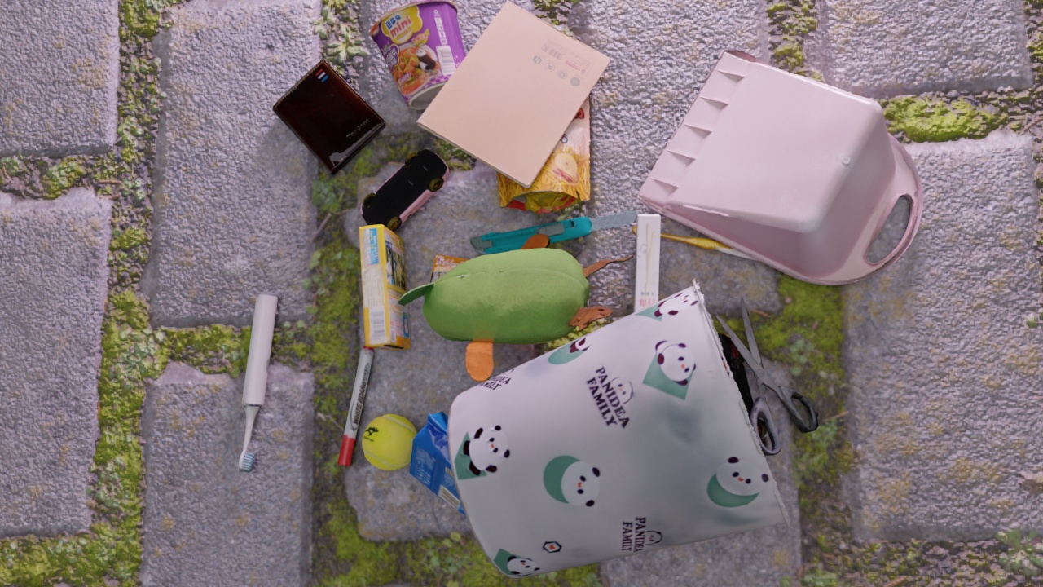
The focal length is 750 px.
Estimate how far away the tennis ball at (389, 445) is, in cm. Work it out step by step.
Opposite edges: (389, 413), (389, 471)
Real size across the line of sight ≈ 6.7 cm
Size in the image = 471 - 413 = 58 px
Distance from the camera = focal length * real size / size in the image = 750 * 6.7 / 58 = 86.6 cm
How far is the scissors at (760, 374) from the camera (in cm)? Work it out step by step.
Opposite edges: (741, 311), (818, 426)
Real size across the line of sight ≈ 15.2 cm
Size in the image = sqrt((818 - 741)^2 + (426 - 311)^2) = 138 px
Distance from the camera = focal length * real size / size in the image = 750 * 15.2 / 138 = 82.6 cm
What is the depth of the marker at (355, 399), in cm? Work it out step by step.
Opposite edges: (369, 347), (344, 466)
Real size across the line of sight ≈ 14.8 cm
Size in the image = sqrt((369 - 344)^2 + (466 - 347)^2) = 122 px
Distance from the camera = focal length * real size / size in the image = 750 * 14.8 / 122 = 91.0 cm
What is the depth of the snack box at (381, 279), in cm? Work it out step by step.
Opposite edges: (381, 224), (387, 347)
Real size across the line of sight ≈ 14.5 cm
Size in the image = sqrt((387 - 381)^2 + (347 - 224)^2) = 123 px
Distance from the camera = focal length * real size / size in the image = 750 * 14.5 / 123 = 88.4 cm
